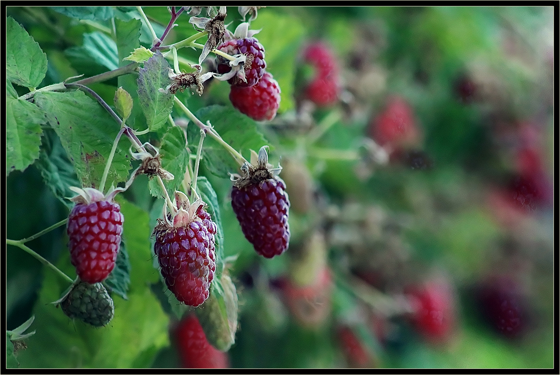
(1) Length of the ripe red raspberry seen at (187, 251) (longest side)?
Solution: 3.5 centimetres end to end.
(2) Length of the dark purple raspberry seen at (263, 208) (longest side)?
Solution: 3.8 centimetres end to end.
(3) What gripper opening do I need for the dark purple raspberry seen at (263, 208)?
Solution: About 1.9 centimetres, judging by the image.
